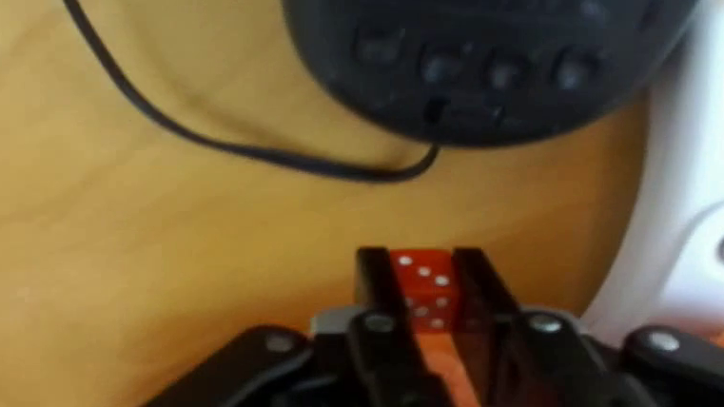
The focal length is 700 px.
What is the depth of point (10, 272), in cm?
25.4
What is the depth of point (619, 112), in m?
0.21
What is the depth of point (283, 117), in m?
0.21
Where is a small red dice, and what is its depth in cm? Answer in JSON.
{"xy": [424, 274], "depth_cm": 15.8}
